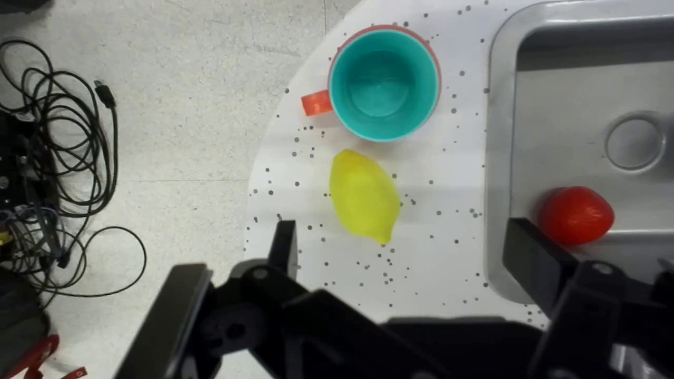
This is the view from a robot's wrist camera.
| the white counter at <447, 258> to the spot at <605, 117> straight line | 15.8 cm. |
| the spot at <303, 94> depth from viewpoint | 24.8 cm. |
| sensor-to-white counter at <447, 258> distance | 25.8 cm. |
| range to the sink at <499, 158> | 23.9 cm. |
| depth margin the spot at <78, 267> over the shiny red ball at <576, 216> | 66.6 cm. |
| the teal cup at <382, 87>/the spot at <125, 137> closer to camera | The teal cup at <382, 87>. |
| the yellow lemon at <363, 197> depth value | 22.1 cm. |
